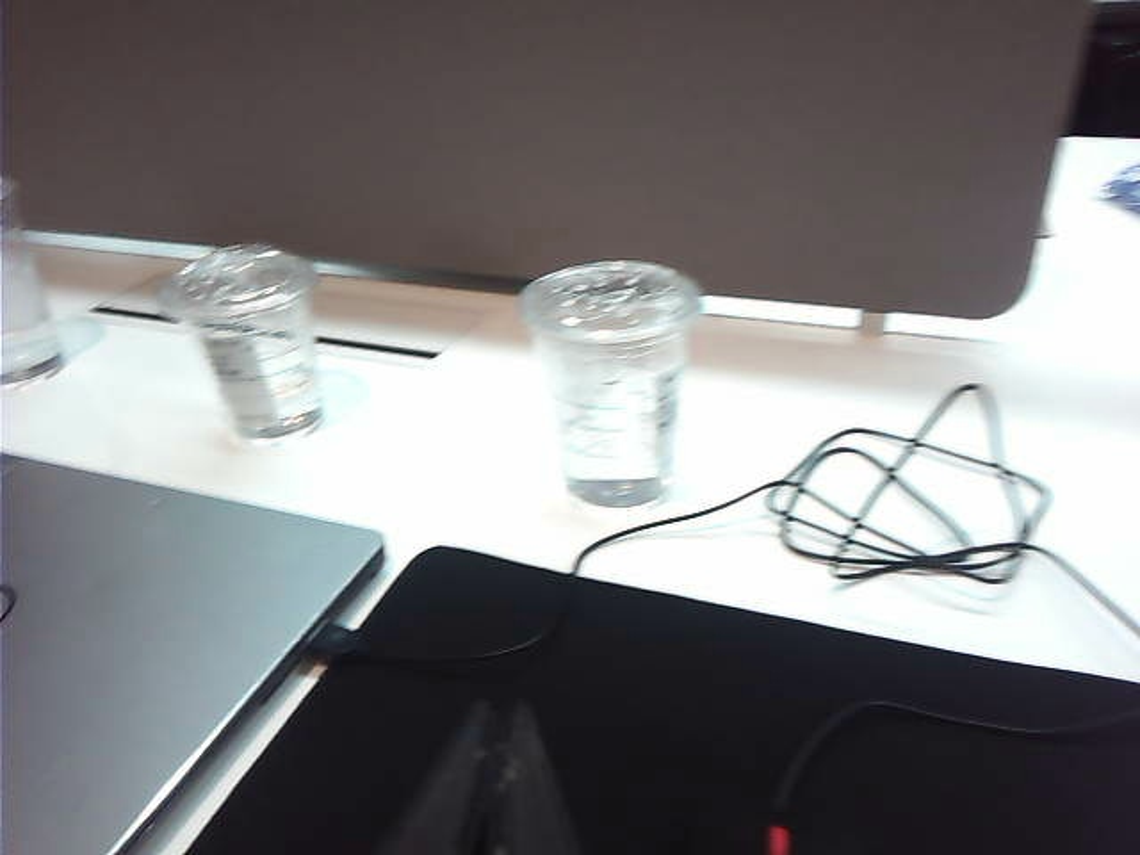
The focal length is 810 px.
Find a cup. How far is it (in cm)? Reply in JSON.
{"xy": [608, 321], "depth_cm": 39.9}
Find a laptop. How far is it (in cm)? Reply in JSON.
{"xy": [168, 604], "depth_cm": 38.7}
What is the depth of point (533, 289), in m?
0.434
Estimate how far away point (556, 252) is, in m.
0.699
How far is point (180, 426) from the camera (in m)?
0.573
